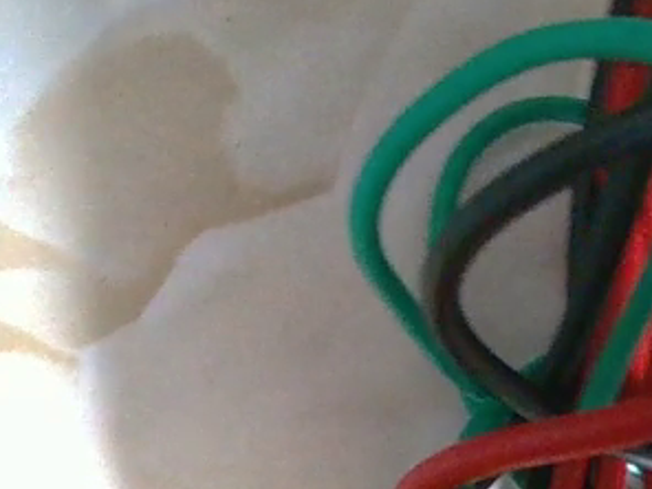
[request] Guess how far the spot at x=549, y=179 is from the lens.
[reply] 2.6 in
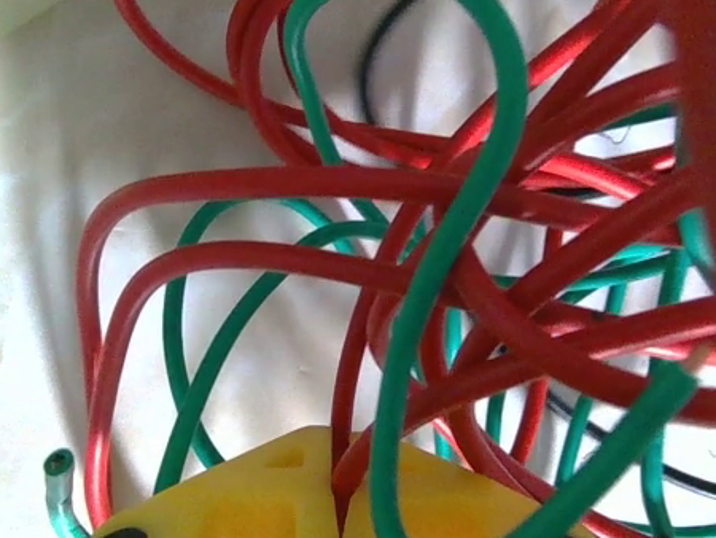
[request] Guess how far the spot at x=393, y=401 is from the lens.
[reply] 2.5 in
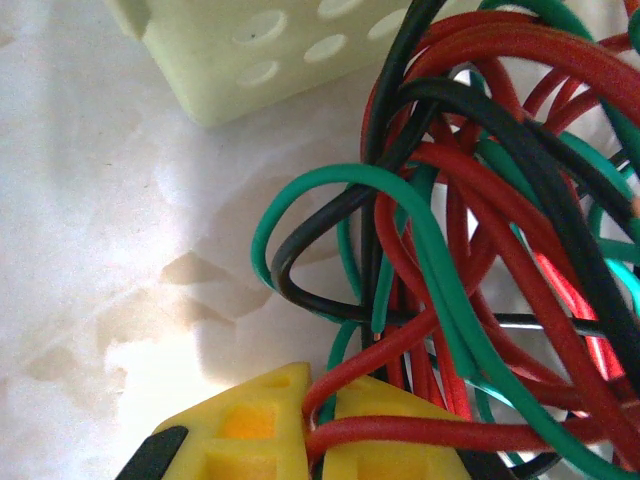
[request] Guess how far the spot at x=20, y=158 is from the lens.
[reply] 3.5 in
